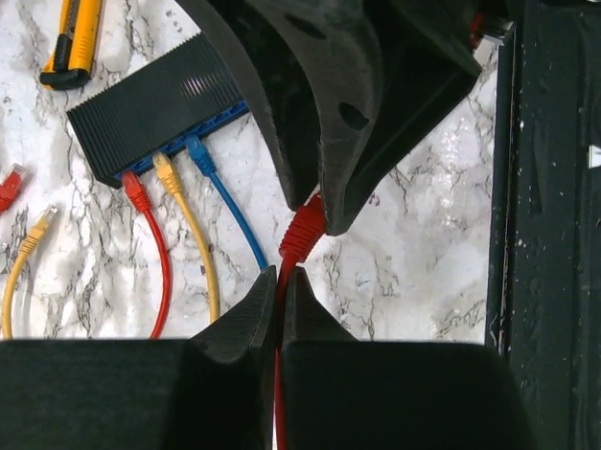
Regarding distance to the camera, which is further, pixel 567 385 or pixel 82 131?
pixel 82 131

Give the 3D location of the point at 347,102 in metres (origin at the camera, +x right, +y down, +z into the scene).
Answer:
(0.011, -0.028, 0.087)

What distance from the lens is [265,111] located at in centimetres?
11.8

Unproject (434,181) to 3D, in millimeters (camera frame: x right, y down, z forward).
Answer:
(100, -32, 279)

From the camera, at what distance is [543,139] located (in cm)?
27.3

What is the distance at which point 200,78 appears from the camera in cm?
28.5

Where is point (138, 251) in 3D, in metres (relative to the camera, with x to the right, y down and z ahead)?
(-0.130, 0.021, 0.302)

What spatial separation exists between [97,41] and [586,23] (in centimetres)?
39.9

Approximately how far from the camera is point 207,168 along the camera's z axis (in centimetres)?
28.7

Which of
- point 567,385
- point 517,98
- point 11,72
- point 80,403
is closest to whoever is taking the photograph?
point 80,403

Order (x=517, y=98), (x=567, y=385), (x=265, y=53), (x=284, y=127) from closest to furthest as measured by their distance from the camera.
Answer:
1. (x=265, y=53)
2. (x=284, y=127)
3. (x=567, y=385)
4. (x=517, y=98)

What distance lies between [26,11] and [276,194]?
298mm

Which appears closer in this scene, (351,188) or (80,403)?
(80,403)

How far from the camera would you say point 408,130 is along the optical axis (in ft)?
0.43

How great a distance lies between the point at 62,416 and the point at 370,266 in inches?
10.14

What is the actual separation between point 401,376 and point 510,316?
10.73 inches

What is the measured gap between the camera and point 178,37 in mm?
324

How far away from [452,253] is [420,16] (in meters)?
0.22

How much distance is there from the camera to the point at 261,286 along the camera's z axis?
120 millimetres

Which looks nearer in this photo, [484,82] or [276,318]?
[276,318]

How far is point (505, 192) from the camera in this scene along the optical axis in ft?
0.89

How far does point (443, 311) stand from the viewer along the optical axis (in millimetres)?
266

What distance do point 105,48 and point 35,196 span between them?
14.4 centimetres
